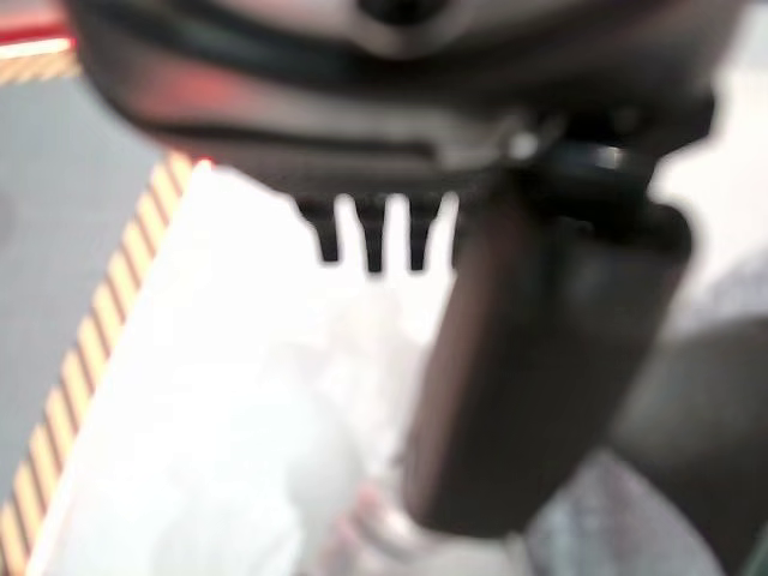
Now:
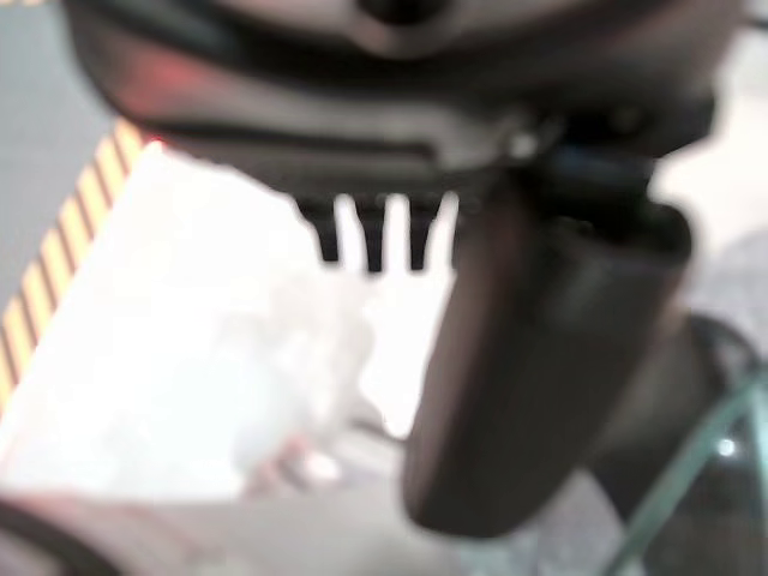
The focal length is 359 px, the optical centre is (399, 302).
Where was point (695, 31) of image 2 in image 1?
on the gripper
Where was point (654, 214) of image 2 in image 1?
on the gripper
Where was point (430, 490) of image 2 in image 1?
on the gripper
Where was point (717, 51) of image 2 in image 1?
on the gripper
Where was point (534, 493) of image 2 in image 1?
on the gripper
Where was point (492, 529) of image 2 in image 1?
on the gripper
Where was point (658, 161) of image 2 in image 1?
on the gripper
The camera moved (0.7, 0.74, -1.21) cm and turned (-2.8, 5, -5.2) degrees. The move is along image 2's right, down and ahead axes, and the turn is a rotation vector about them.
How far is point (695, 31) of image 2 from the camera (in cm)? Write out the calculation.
In image 1: it moves with the camera, so can't triangulate
Estimated depth: about 3.5 cm
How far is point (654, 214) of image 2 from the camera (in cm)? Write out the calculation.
In image 1: it moves with the camera, so can't triangulate
Estimated depth: about 5.4 cm
